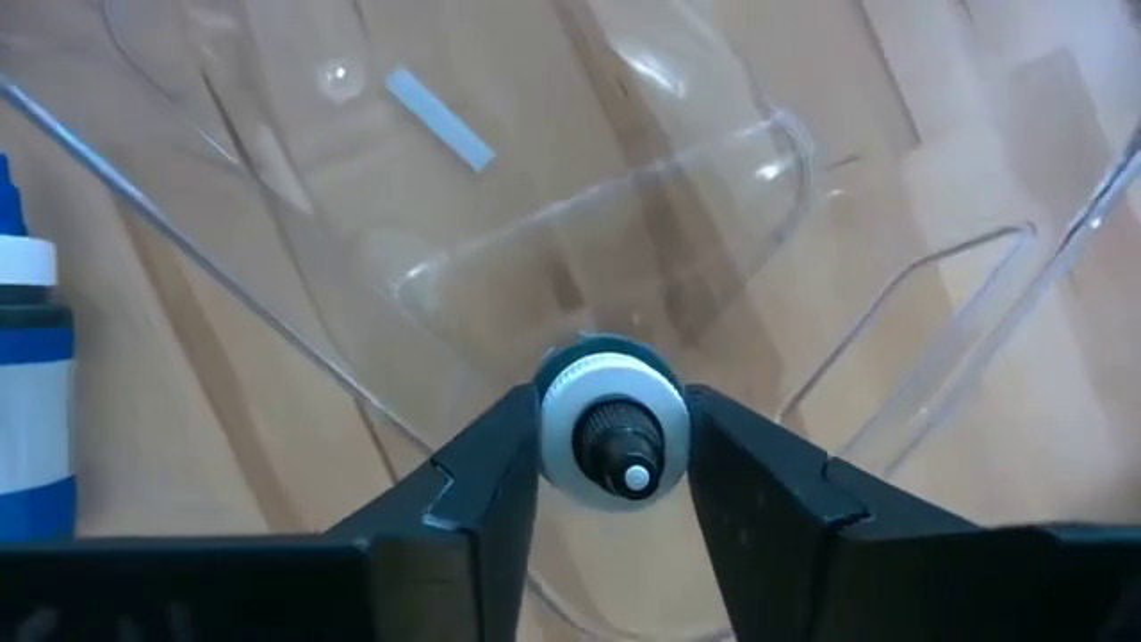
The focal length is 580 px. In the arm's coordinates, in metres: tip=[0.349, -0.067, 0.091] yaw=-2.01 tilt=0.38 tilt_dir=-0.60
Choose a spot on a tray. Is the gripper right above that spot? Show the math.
Tray: at (589, 232)
Going straight down, the gripper lands at: (624, 417)
Gap right in the picture ~ 0.003 m
Gap up in the picture ~ 0.051 m
Picture right, in the arm's axes = (cos(yaw), sin(yaw)) = (cos(-2.01), sin(-2.01)) = (-0.425, -0.905)
Picture up, in the arm's axes = (-sin(yaw), cos(yaw)) = (0.905, -0.425)
Move = gap right * picture right + gap up * picture up = 0.003 * (-0.425, -0.905) + 0.051 * (0.905, -0.425) = (0.045, -0.024) m
New position = tip + move = (0.349, -0.067) + (0.045, -0.024) = (0.394, -0.091) m
Distance to move = sqrt(0.045**2 + (-0.024)**2) = 0.051 m
Lined up (within 0.02 m)? 0.051 >= 0.02, so no
